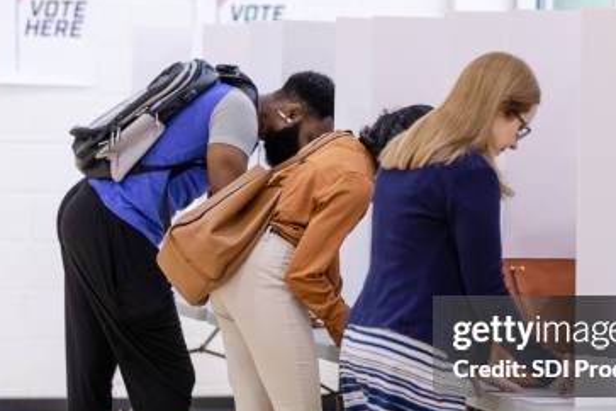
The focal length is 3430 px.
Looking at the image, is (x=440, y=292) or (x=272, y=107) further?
(x=272, y=107)

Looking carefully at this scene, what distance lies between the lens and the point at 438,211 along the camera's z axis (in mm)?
5980

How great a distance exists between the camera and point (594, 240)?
6.53m

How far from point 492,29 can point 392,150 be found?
4.70 feet

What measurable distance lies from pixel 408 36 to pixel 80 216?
0.88 m

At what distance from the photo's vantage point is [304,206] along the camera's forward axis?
23.1 feet

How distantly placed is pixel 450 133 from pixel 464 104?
0.08 m

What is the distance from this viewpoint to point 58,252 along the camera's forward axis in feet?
40.9

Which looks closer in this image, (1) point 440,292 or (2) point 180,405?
(1) point 440,292

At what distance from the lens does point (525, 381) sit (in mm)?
6452

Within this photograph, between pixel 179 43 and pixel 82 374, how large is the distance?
2692 millimetres

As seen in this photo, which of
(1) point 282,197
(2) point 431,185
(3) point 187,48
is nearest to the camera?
(2) point 431,185

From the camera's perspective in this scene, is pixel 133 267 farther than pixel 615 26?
Yes

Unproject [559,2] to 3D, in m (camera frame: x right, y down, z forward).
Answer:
(0.92, -0.75, 12.63)

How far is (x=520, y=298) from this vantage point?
265 inches

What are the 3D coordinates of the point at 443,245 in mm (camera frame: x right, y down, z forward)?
(238, 70, 6025)

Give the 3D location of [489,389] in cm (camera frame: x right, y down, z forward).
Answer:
(34, 35, 646)

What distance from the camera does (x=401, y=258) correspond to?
6095 millimetres

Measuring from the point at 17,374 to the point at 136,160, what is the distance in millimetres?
4696

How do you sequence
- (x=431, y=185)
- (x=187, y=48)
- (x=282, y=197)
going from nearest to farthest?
(x=431, y=185) → (x=282, y=197) → (x=187, y=48)

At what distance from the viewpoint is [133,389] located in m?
8.14

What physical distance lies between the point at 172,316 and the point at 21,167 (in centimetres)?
438

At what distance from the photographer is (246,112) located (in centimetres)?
782
